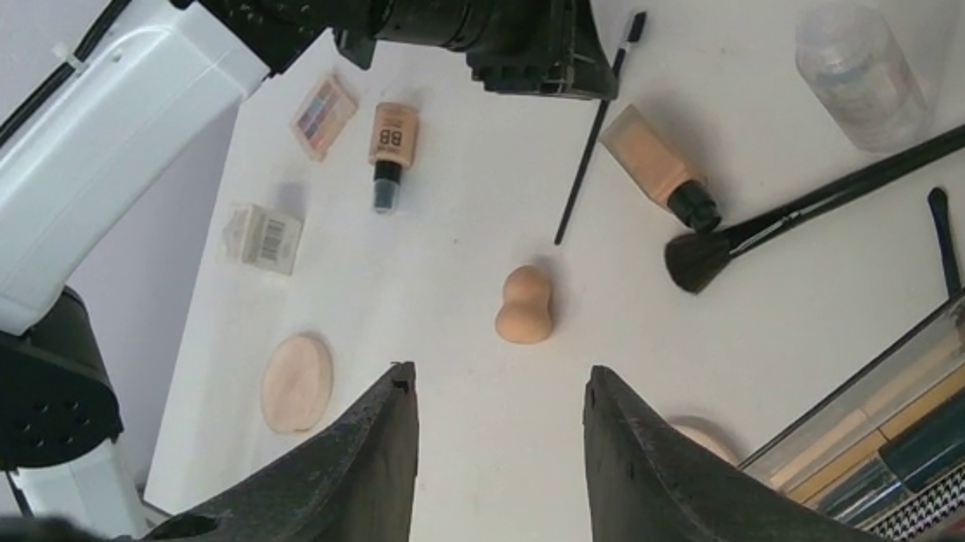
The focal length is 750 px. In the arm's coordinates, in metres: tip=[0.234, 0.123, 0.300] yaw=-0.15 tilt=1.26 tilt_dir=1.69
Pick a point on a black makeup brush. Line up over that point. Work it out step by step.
Black makeup brush: pixel (699, 253)
Where the gripper would land: (882, 448)
Error right in the image ~ -0.084 m
Error up in the image ~ 0.117 m
Image right, in the arm's axes = (cos(yaw), sin(yaw)) = (cos(-0.15), sin(-0.15)) = (0.989, -0.149)
Image up, in the arm's axes = (-sin(yaw), cos(yaw)) = (0.149, 0.989)
Move = error right * image right + error up * image up = -0.084 * (0.989, -0.149) + 0.117 * (0.149, 0.989) = (-0.066, 0.128) m
Goal = tip + move = (0.234, 0.123) + (-0.066, 0.128) = (0.168, 0.251) m
Length of the move = sqrt((-0.066)**2 + 0.128**2) = 0.144 m
Lined up to begin with (within 0.02 m)? 0.144 >= 0.02, so no
